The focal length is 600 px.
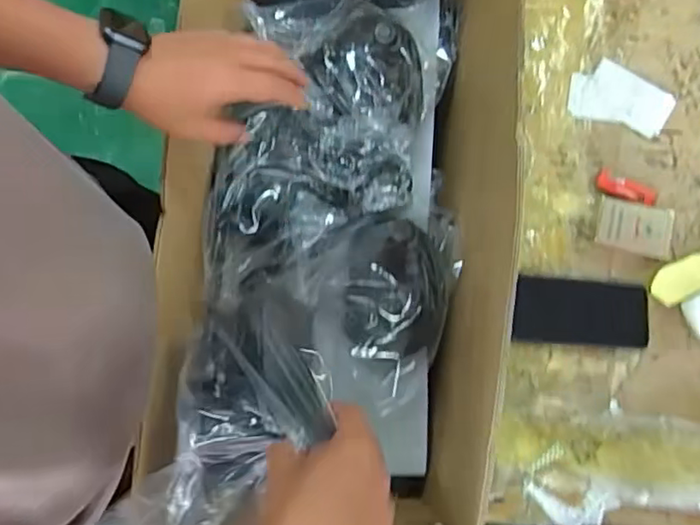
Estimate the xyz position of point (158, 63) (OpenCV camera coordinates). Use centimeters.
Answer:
(-15.5, -16.1, 48.9)

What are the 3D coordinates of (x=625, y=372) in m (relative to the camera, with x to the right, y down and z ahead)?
(0.317, 0.127, 0.696)

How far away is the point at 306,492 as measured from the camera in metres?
0.402

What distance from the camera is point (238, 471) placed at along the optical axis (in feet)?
1.610

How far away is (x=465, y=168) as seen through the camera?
0.816 metres

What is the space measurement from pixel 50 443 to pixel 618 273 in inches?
24.02

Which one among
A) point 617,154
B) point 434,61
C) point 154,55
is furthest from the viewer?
point 434,61

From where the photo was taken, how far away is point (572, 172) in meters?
0.733

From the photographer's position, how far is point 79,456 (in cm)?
35.8

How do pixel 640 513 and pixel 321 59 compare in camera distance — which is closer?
pixel 640 513

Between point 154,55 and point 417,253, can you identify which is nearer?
point 154,55

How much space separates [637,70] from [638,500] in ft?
1.667

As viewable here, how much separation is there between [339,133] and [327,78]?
9.4cm

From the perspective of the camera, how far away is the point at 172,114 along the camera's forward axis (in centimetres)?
50.5

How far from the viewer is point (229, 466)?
19.08 inches

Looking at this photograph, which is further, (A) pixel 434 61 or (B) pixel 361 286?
(A) pixel 434 61

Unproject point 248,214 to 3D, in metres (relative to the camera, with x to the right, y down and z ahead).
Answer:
(-0.121, -0.058, 0.722)

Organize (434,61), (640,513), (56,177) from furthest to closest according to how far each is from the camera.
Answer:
(434,61)
(640,513)
(56,177)

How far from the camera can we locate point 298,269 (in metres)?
0.699

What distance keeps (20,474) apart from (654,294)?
657mm

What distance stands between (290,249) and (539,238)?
295 millimetres

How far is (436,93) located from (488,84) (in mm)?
93

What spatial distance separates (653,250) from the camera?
27.62 inches
